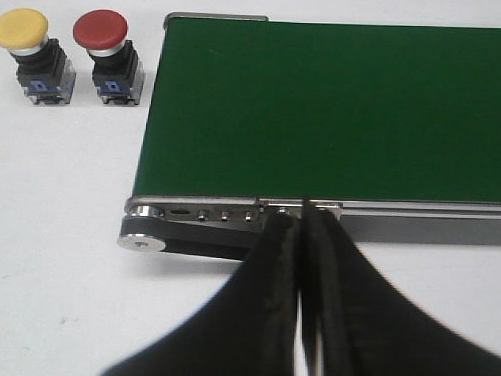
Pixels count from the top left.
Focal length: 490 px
Gripper-to-yellow button seen at (19, 29) alignment offset, please. Report lengths in inches.
Answer:
Shift 7.7 inches to the left and 0.7 inches up.
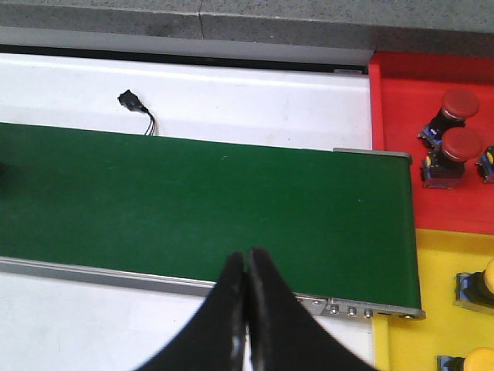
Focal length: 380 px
Gripper-to-yellow tray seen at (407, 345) alignment offset, please. Report lengths in inches.
Answer:
Shift 5.9 inches to the right and 7.9 inches down.
